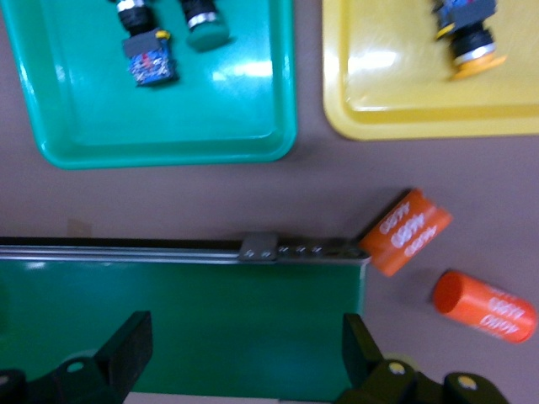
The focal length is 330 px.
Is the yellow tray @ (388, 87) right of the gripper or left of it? The answer is right.
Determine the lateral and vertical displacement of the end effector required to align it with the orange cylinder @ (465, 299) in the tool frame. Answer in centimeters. Shift 19.9 centimeters right and 5.0 centimeters down.
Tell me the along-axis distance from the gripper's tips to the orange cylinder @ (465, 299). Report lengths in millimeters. That'd be 141 millimeters.
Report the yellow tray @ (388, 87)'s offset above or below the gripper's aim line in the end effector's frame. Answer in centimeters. It's 14.9 centimeters up in the gripper's frame.
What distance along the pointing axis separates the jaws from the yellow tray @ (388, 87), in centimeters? 15.2 centimeters ahead.
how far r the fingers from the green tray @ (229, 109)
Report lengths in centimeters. The green tray @ (229, 109) is 21.5 centimeters away.
